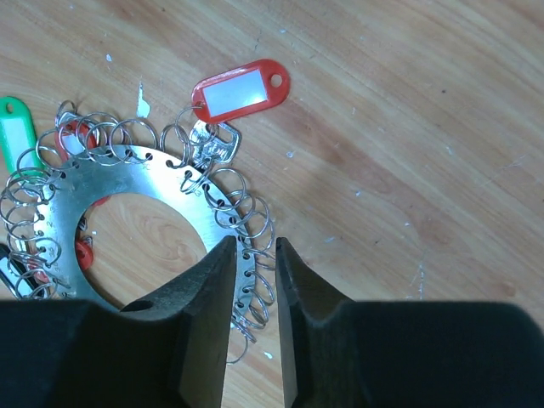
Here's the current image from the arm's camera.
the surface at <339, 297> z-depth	8.1 centimetres
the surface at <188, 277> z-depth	9.6 centimetres
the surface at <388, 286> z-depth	18.1 centimetres
